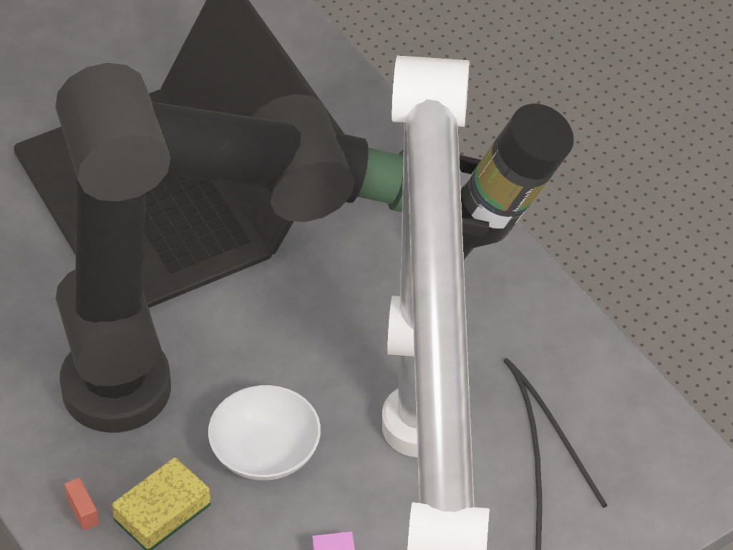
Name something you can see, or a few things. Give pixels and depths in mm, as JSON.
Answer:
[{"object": "block", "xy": [81, 503], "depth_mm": 2773}, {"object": "bottle", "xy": [515, 171], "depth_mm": 2735}]

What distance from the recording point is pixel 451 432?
2.29 m

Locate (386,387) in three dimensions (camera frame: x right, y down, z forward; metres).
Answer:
(0.024, 0.135, 2.914)

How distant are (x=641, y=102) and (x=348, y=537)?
59.69 inches

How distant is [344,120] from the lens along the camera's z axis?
10.458ft

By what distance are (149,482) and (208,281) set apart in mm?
324

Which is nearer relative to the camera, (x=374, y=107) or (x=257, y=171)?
(x=257, y=171)

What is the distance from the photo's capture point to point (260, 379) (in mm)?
2921

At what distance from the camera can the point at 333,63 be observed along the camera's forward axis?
10.673ft

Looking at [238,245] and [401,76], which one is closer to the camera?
[401,76]

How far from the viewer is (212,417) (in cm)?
283.7

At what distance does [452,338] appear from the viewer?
233.1 cm

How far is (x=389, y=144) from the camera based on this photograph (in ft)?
10.37

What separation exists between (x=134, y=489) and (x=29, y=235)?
439 mm

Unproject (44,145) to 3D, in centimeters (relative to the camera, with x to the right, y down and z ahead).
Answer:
(-41.6, -16.7, 314.3)

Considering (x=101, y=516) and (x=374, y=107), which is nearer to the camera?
(x=101, y=516)

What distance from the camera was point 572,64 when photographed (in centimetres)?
411.6

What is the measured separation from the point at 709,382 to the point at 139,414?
3.774 feet
